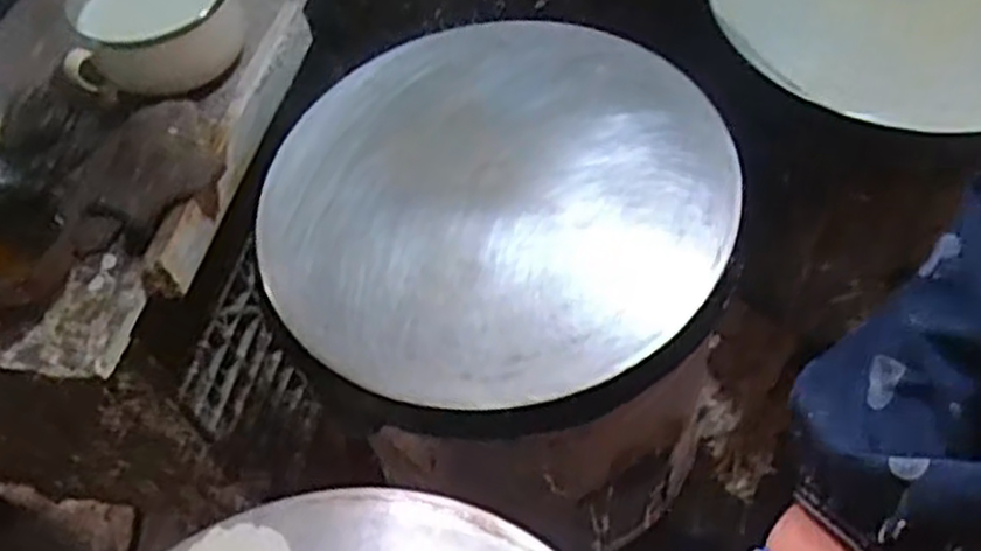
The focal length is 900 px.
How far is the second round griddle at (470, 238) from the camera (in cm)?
74.7
